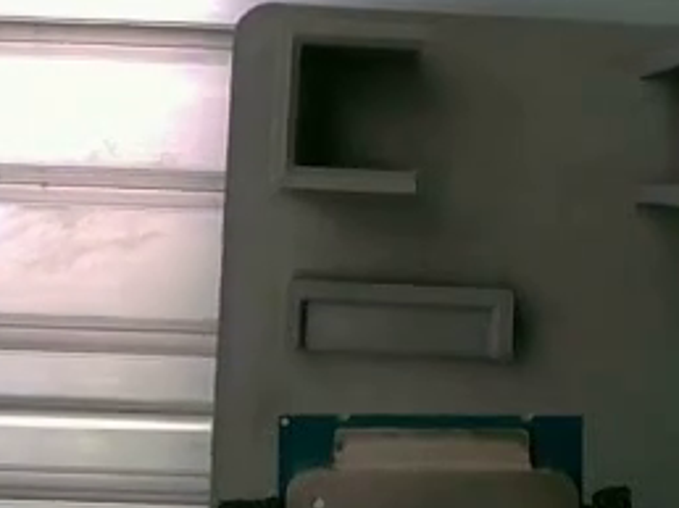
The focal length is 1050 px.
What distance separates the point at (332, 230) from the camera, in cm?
About 27.5cm.
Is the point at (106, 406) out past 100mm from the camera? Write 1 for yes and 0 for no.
1
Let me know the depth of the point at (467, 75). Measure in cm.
About 27.2cm.
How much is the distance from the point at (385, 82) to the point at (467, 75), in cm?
About 2.2cm.
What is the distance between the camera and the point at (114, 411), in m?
About 0.289m.
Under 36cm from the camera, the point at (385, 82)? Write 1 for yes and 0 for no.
1
